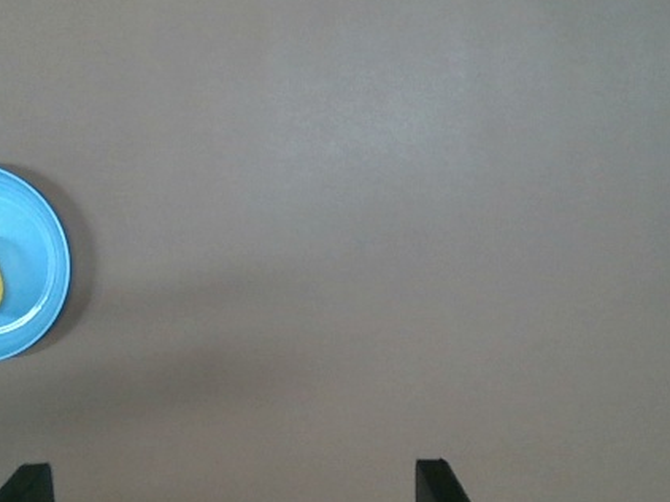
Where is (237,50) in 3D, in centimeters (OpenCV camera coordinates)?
(-9.7, -19.7, 59.5)

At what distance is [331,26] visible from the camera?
23.69 inches

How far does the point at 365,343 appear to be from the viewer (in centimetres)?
63.4

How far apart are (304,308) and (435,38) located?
0.30 m

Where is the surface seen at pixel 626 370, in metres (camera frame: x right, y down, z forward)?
(0.299, 0.124, 0.663)

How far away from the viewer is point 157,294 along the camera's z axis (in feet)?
2.00

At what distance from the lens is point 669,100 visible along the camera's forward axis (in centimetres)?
64.1

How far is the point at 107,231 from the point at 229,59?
0.21 metres

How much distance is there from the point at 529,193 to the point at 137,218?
1.293 feet

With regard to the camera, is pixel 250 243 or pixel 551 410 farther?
pixel 551 410

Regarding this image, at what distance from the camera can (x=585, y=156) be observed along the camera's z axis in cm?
63.8

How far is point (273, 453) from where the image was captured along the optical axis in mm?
637

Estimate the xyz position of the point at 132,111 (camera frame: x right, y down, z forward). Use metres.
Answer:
(-0.201, -0.138, 0.591)

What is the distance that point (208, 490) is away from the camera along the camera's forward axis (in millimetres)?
634

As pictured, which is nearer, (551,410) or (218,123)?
(218,123)

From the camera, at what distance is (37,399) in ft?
1.99

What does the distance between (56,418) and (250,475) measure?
8.26 inches

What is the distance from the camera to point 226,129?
1.973 ft

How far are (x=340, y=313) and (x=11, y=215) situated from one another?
343 millimetres

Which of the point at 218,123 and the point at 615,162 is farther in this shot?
the point at 615,162

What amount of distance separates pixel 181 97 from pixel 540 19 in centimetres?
36.1
